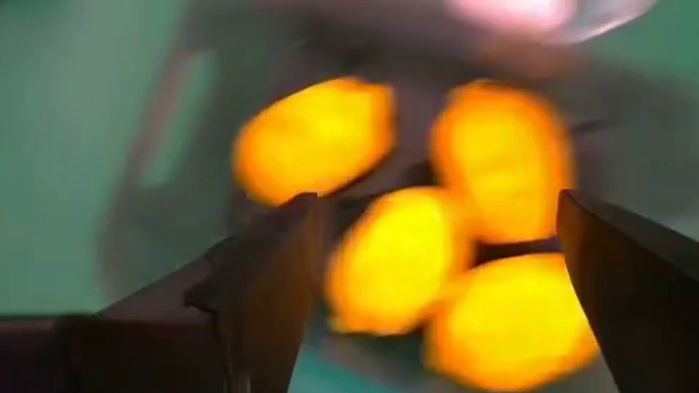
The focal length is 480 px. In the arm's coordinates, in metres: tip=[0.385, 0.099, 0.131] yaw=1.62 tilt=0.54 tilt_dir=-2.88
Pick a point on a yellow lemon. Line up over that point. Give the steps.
Yellow lemon: pixel (406, 248)
Spot straight below the gripper: (440, 219)
Gap right in the image: about -0.015 m
Gap up in the image: about -0.012 m
Image right, in the arm's axes = (cos(yaw), sin(yaw)) = (cos(1.62), sin(1.62)) = (-0.049, 0.999)
Image up, in the arm's axes = (-sin(yaw), cos(yaw)) = (-0.999, -0.049)
Move = gap right * image right + gap up * image up = -0.015 * (-0.049, 0.999) + (-0.012) * (-0.999, -0.049) = (0.013, -0.014) m
Goal = tip + move = (0.385, 0.099) + (0.013, -0.014) = (0.398, 0.085) m
Length of the move = sqrt(0.013^2 + (-0.014)^2) = 0.019 m
Lined up before moving (within 0.02 m)? 0.019 < 0.02, so yes
